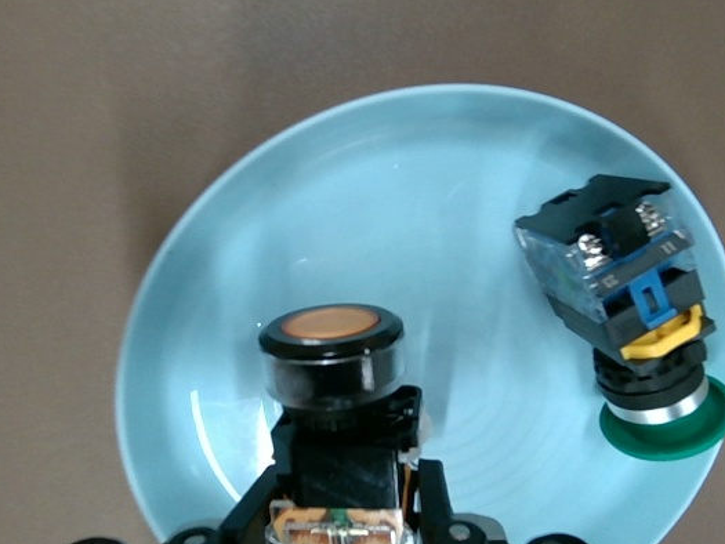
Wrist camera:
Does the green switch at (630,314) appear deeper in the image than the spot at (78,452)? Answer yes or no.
no
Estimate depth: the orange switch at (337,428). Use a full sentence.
The orange switch at (337,428) appears at a camera distance of 13.3cm.
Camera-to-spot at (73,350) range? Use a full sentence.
The photo places the spot at (73,350) at a depth of 16.0cm.
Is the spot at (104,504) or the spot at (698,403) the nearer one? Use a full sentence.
Between the spot at (104,504) and the spot at (698,403), the one closer to the camera is the spot at (698,403).
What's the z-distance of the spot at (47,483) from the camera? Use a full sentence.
From the lens, the spot at (47,483) is about 17.1cm away.
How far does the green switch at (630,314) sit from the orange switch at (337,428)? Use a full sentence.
The real-world distance between the orange switch at (337,428) and the green switch at (630,314) is approximately 7.9cm.
